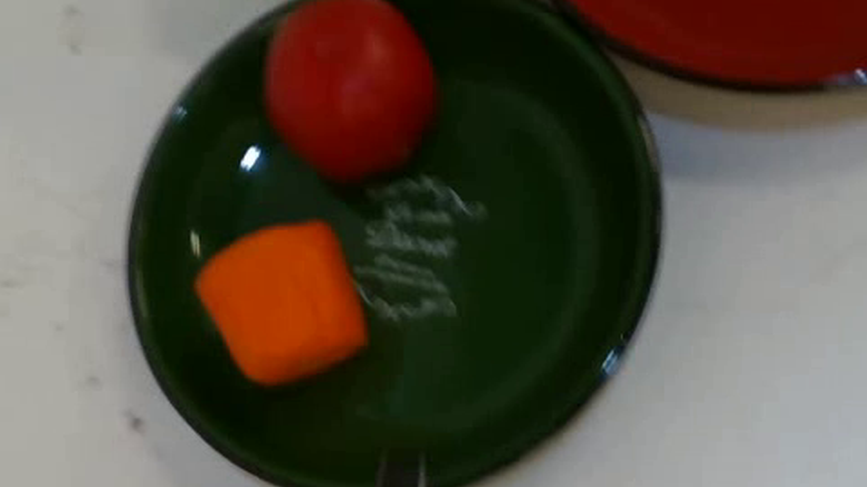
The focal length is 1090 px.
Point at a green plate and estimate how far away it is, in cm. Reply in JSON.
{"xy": [504, 256], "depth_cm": 45.4}
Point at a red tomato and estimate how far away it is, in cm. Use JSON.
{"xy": [350, 87], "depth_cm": 42.8}
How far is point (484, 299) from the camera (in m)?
0.45
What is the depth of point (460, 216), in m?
0.46
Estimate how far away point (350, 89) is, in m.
0.43
